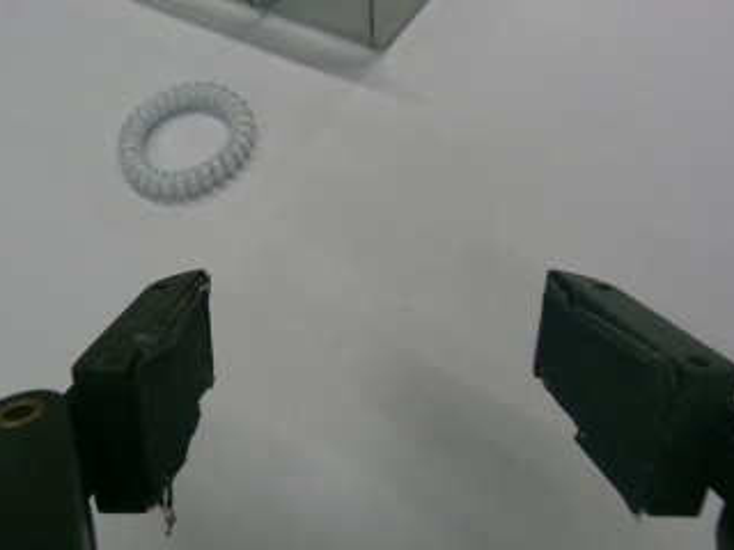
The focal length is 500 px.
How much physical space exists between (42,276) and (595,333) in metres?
0.170

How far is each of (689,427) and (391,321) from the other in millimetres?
91

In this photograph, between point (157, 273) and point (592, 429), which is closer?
point (592, 429)

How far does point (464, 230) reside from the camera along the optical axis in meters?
0.165

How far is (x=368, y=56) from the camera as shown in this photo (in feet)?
0.669

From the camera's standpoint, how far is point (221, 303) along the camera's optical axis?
157mm

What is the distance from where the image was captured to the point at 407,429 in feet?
0.453

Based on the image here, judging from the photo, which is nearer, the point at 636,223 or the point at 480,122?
the point at 636,223

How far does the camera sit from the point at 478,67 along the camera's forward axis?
19.8 cm

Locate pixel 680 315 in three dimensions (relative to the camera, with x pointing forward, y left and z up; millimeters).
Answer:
(150, -90, -12)

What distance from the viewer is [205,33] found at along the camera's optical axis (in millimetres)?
217

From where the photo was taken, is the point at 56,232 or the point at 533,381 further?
the point at 56,232

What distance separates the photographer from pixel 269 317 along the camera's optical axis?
15.4 cm

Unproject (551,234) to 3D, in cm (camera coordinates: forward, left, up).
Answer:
(16.3, -5.8, 1.3)

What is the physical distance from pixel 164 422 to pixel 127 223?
12.4 centimetres

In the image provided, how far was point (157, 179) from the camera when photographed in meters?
0.174

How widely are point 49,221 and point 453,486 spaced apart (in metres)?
0.164
